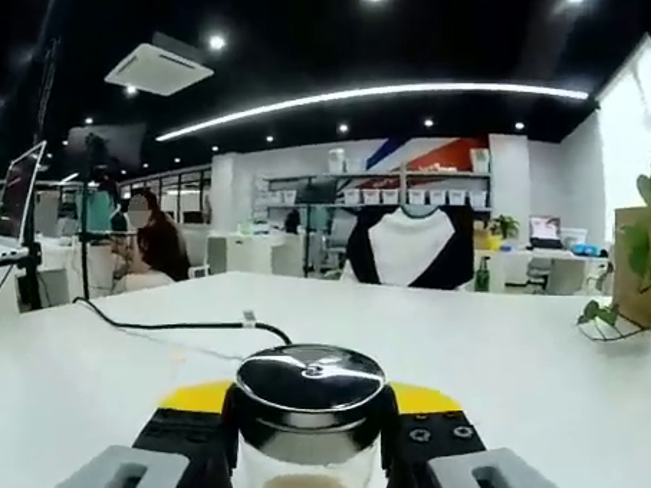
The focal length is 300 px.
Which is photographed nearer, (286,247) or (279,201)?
(286,247)

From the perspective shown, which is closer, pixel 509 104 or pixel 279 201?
pixel 509 104

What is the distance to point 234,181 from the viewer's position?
5.432 m

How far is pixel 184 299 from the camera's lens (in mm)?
624

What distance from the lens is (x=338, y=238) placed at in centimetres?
511.0

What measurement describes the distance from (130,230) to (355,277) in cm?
162.0

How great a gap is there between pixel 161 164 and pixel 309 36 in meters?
3.918

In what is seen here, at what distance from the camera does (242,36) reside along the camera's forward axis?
2.558m

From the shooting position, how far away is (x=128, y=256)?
1775 millimetres

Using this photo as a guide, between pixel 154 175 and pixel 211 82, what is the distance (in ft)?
8.557

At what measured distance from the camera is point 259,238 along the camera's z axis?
3.378m

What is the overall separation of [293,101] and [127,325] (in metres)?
3.829

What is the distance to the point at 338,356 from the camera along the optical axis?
11.7 cm

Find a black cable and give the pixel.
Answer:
(177, 326)

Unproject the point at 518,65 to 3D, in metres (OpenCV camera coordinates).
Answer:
(2.351, -2.157, 2.631)

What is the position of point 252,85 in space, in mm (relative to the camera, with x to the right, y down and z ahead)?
(-980, -2191, 3673)

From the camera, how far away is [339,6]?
2160 mm

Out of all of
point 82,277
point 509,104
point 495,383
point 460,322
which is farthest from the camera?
point 509,104
